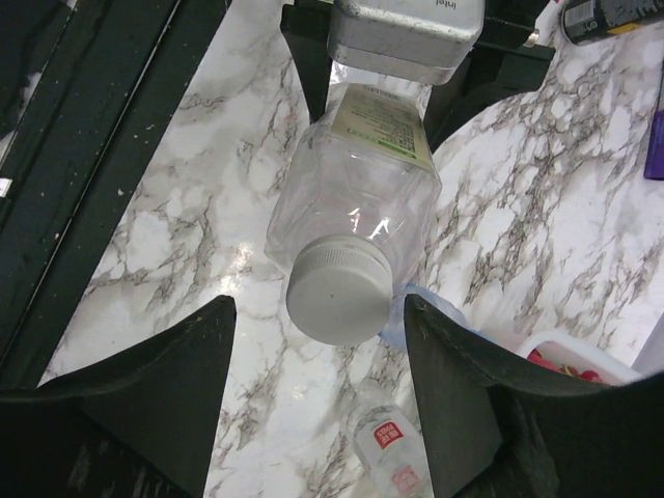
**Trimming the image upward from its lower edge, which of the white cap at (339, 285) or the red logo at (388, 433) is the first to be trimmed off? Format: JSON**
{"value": "the red logo"}

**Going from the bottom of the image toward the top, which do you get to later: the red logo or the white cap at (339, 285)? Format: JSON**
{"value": "the white cap"}

